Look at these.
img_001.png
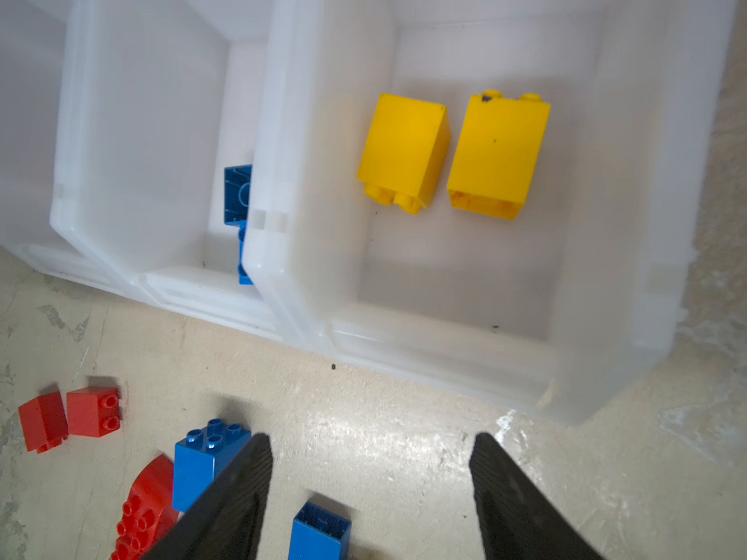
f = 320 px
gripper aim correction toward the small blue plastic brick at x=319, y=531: left 29 millimetres / down 118 millimetres
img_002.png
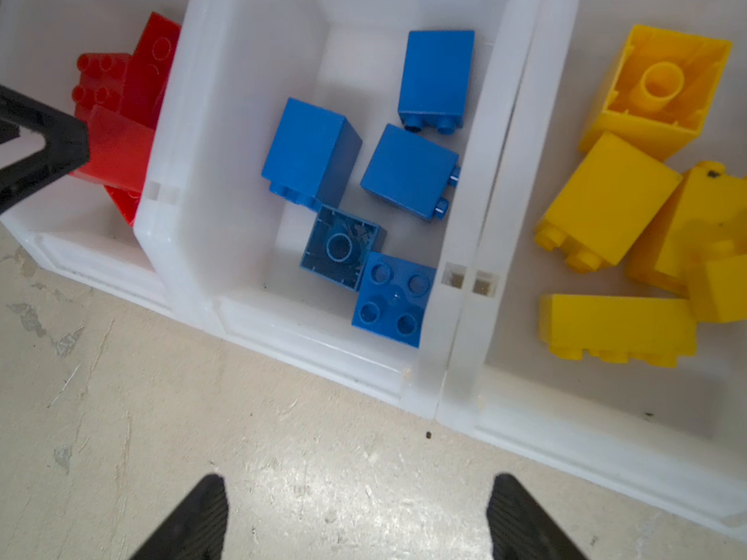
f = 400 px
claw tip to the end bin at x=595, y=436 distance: 99 millimetres
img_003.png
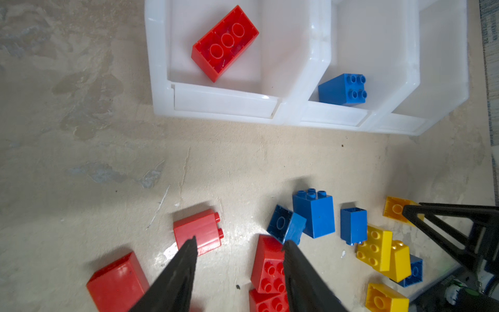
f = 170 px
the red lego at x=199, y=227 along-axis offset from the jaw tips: 54 millimetres
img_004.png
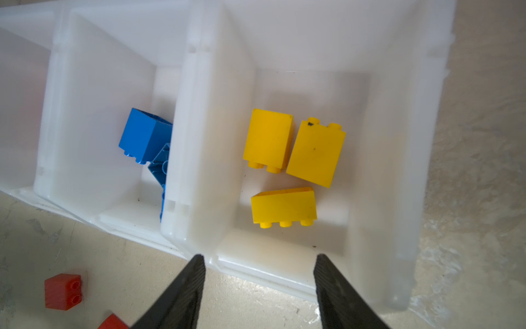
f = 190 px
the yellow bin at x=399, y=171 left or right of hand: right
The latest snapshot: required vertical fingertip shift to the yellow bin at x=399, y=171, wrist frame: up 46 millimetres
